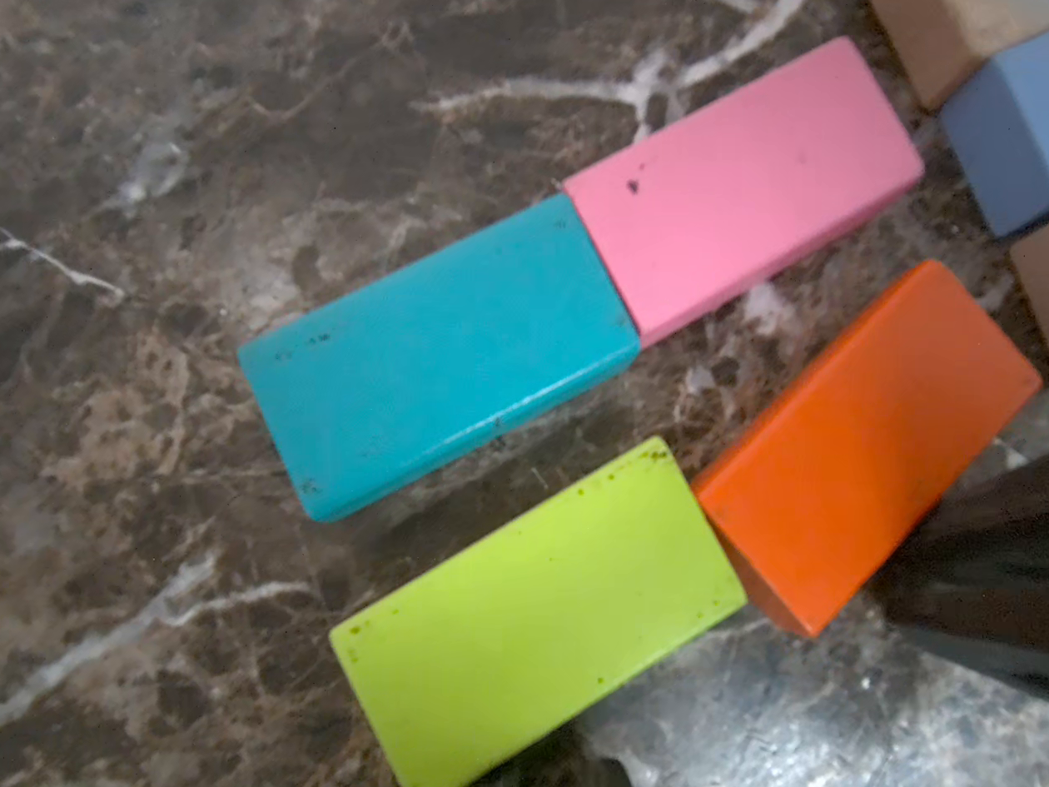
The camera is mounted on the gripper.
**how wide the lime-green brick @ [534, 615] is?**
roughly 3.0cm

**distance from the teal brick @ [440, 356] to the orange brick @ [864, 442]?**
roughly 7.3cm

**Find the true width of the pink brick @ [741, 186].**
roughly 3.0cm

**How broad is the orange brick @ [864, 442]?**
roughly 3.0cm

**What is the maximum extent of the lime-green brick @ [534, 615]?**
roughly 6.1cm

